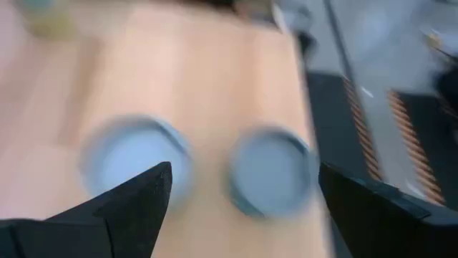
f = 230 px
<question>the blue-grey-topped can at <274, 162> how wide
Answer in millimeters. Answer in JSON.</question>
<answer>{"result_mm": 61}</answer>
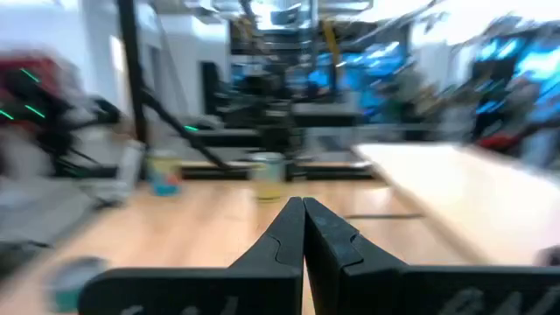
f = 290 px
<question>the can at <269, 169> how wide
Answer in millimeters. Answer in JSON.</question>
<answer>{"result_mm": 71}</answer>
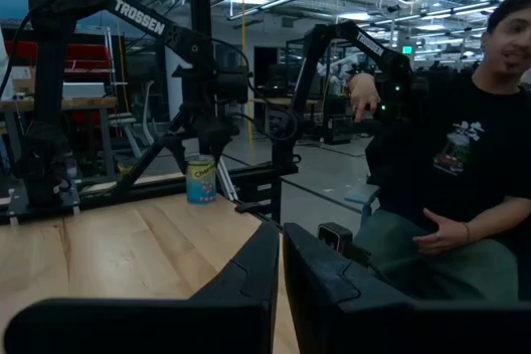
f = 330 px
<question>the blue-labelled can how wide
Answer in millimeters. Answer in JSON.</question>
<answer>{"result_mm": 62}</answer>
